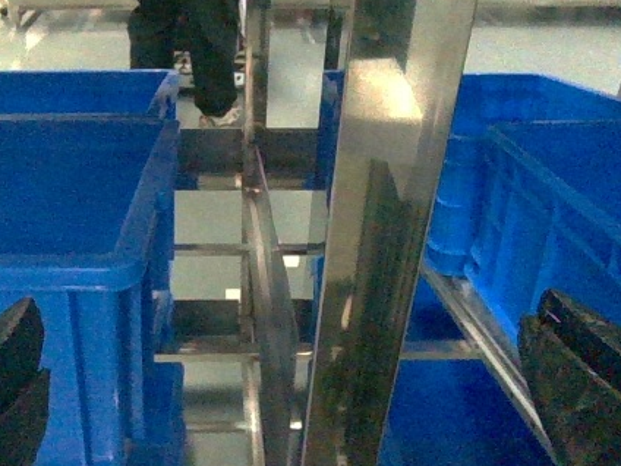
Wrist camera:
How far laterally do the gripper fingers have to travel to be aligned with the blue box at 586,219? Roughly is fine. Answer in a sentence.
The lateral shift required before the jaws line up with the blue box at 586,219 is 24cm right.
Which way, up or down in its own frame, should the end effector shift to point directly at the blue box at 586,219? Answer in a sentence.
In the gripper's frame, the vertical direction toward the blue box at 586,219 is down.
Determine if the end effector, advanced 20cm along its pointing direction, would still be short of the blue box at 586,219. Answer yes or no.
yes
